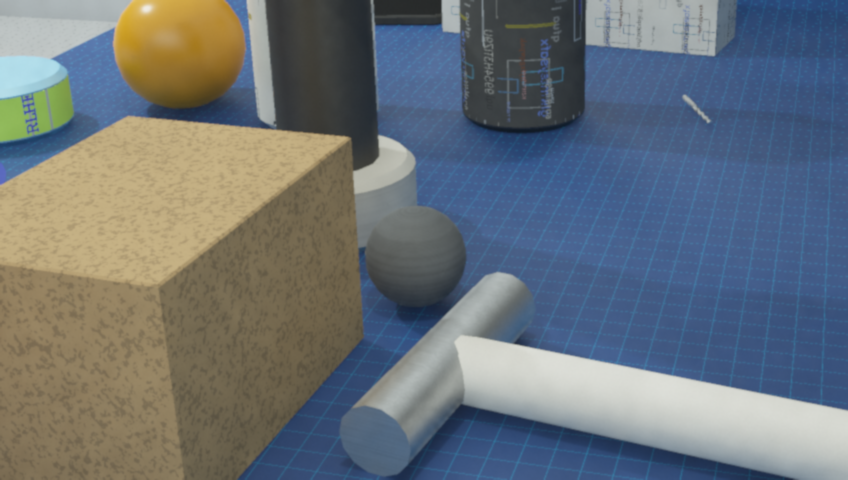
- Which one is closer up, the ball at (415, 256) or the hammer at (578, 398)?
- The hammer.
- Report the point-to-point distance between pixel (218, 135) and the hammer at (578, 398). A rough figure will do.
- 171 mm.
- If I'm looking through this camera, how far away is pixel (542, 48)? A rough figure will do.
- 713 mm.
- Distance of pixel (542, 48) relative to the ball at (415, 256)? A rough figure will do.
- 243 mm.
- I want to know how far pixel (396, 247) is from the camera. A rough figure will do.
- 513 mm.
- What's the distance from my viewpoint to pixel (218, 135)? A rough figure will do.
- 484 mm.
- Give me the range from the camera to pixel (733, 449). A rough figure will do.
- 408 mm.
